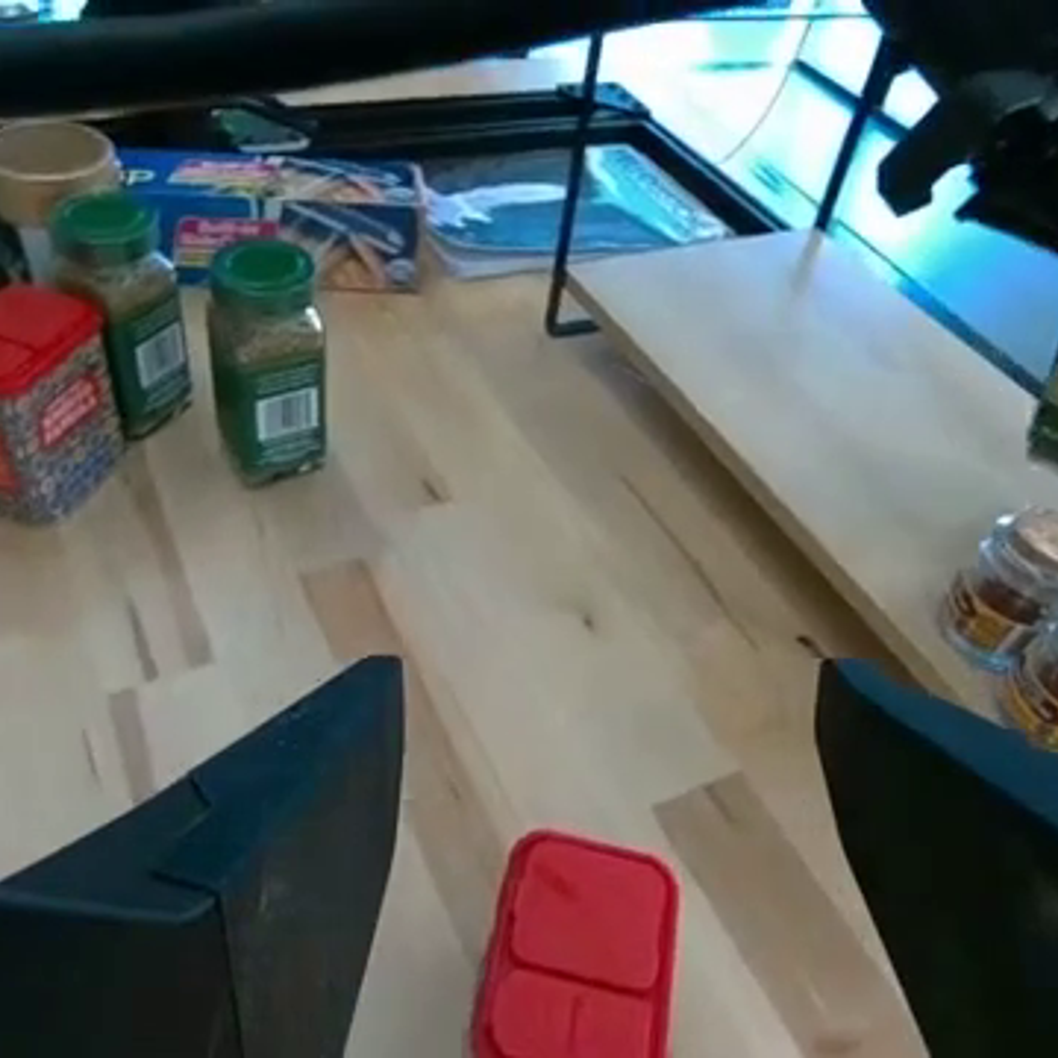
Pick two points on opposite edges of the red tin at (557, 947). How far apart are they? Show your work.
Real span ≈ 4.9 cm
Edge pixels: (490, 941), (678, 958)
Span in pixels = sqrt((678 - 490)^2 + (958 - 941)^2) = 189 px
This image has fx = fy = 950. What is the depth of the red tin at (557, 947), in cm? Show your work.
Distance from the camera = focal length * real span / span in pixels = 950 * 4.9 / 189 = 24.6 cm
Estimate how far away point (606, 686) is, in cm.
40.5
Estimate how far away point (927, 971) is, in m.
0.08
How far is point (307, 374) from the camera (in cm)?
42.1
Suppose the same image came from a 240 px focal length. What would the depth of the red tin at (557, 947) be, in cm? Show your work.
Distance from the camera = focal length * real span / span in pixels = 240 * 4.9 / 189 = 6.2 cm
